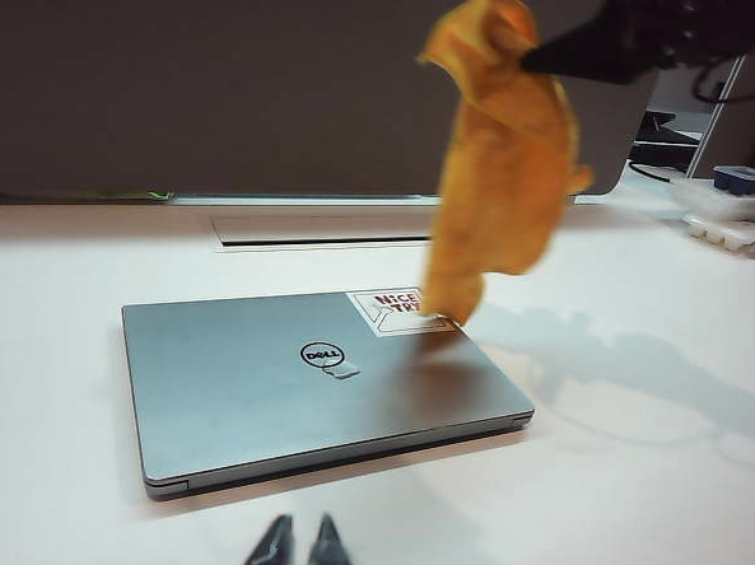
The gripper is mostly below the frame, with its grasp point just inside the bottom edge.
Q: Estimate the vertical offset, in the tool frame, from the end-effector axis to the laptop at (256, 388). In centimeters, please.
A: 20.8cm down.
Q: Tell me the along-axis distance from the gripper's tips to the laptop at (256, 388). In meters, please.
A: Around 0.315m.
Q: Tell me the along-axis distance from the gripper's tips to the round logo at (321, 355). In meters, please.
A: Around 0.374m.
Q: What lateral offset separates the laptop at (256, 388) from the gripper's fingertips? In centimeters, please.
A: 8.0cm left.
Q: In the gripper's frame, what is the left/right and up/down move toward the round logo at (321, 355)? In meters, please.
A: 0.032m left; 0.215m down.
